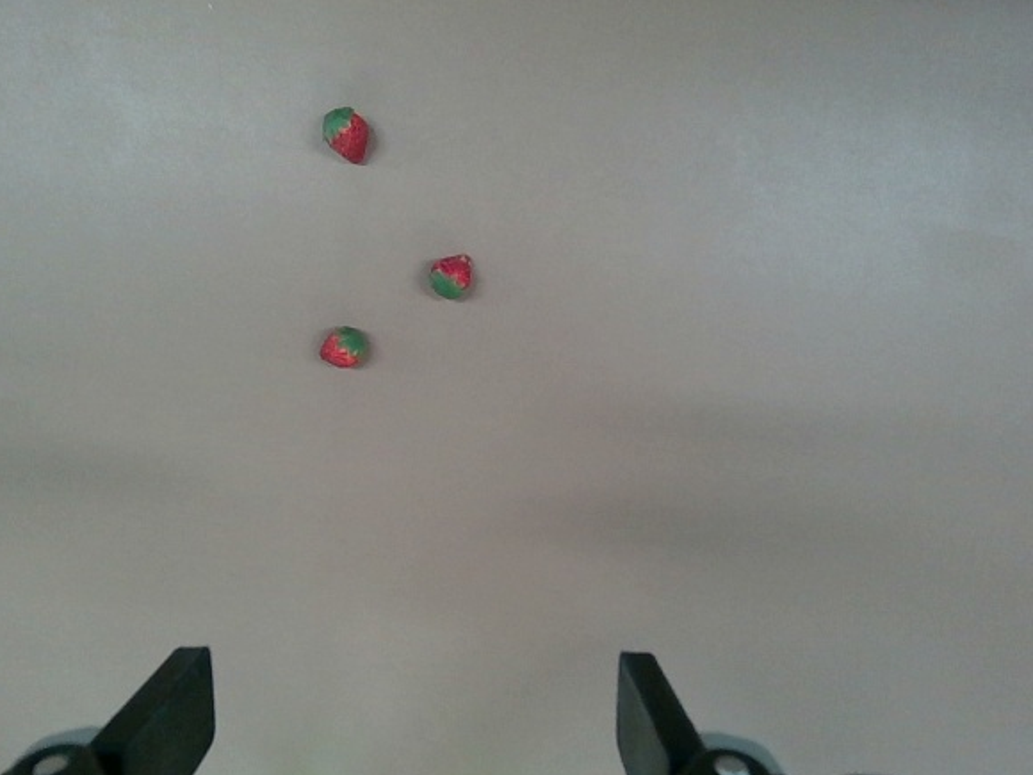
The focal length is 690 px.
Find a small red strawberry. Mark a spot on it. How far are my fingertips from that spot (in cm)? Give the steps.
Where the fingertips would meet: pixel (422, 667), depth ≈ 16.4 cm
Small red strawberry: pixel (346, 129), depth ≈ 50.0 cm
Ahead = object depth − fingertip depth = 50.0 − 16.4 = 33.6 cm
Right of the fingertips ≈ -7.7 cm
Down from the fingertips ≈ -26.9 cm
Distance = √(ahead² + right² + down²) = √(33.6² + (-7.7)² + (-26.9)²) = 43.7 cm
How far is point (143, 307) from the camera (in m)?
0.550
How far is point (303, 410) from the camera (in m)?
0.577
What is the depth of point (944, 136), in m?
0.530
